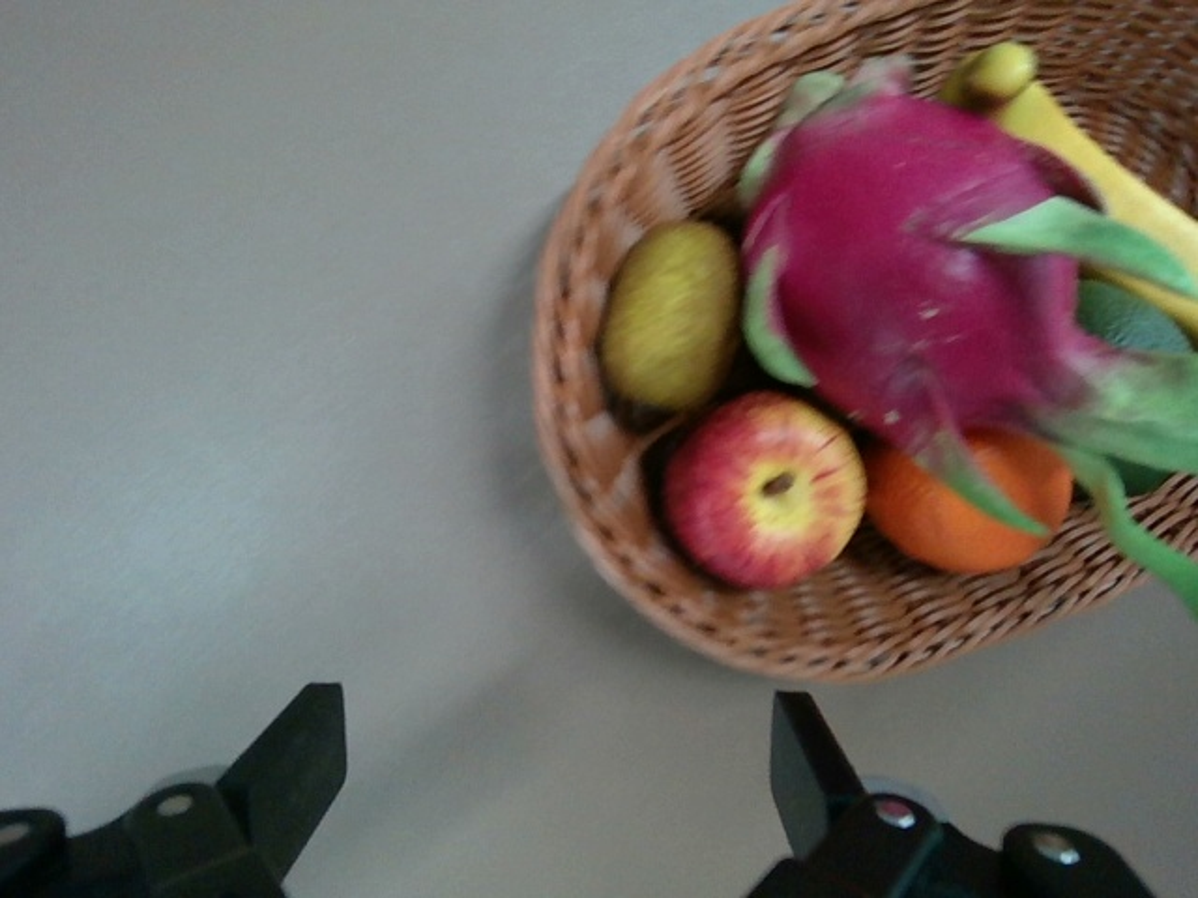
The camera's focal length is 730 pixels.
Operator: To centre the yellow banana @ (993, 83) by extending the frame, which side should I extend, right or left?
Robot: right
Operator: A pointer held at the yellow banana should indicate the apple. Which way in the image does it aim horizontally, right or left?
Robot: left
